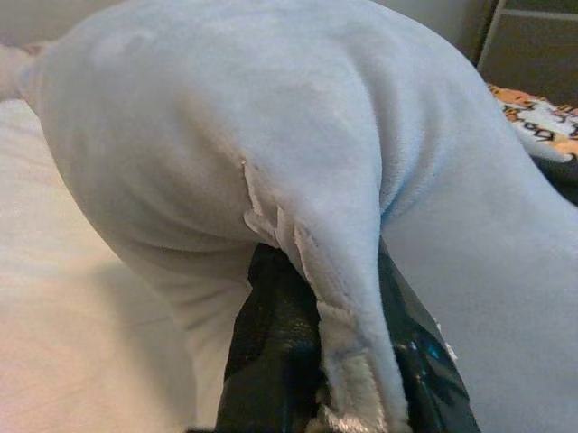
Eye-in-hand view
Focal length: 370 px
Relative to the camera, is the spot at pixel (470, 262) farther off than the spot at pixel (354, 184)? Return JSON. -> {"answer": true}
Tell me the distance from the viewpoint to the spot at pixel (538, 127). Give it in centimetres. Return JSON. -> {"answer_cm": 85.5}
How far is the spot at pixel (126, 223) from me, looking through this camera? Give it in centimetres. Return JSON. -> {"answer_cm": 10.4}
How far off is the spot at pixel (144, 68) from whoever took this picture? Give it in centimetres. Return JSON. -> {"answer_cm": 9.8}
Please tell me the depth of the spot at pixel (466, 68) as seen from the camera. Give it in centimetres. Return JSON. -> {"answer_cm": 12.8}
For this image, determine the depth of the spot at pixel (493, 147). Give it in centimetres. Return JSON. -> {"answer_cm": 12.1}
